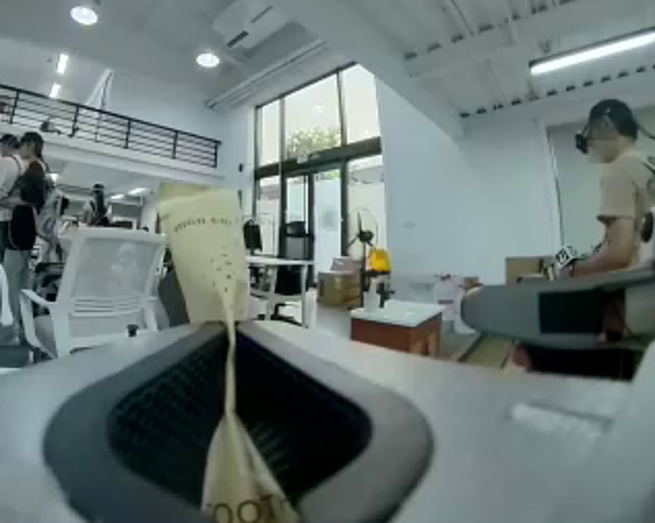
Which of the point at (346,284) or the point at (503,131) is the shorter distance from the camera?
point at (503,131)
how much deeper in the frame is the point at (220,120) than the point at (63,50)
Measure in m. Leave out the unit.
3.14
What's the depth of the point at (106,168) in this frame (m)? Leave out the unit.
4.83
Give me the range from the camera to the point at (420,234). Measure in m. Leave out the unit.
4.59
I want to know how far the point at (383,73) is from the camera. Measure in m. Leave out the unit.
2.36
